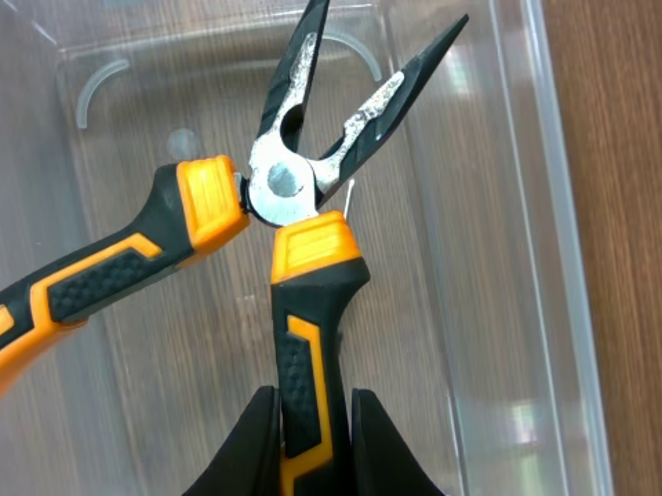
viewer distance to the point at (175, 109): 0.209 m
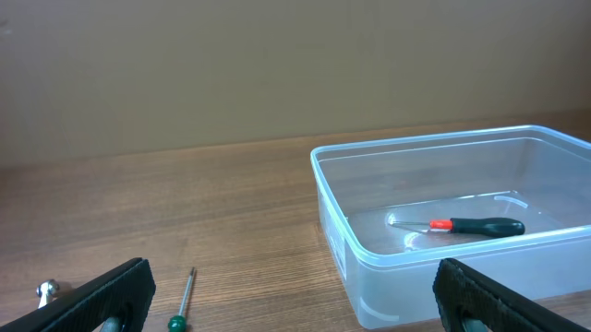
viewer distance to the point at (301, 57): 0.561 m
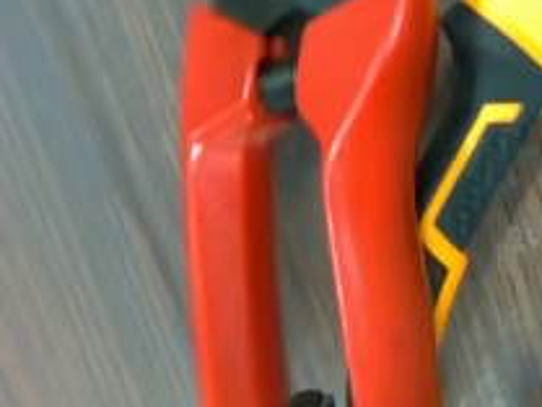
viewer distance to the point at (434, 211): 0.138 m
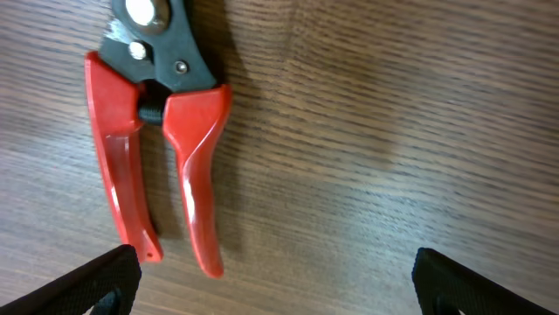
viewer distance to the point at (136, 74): 0.096 m
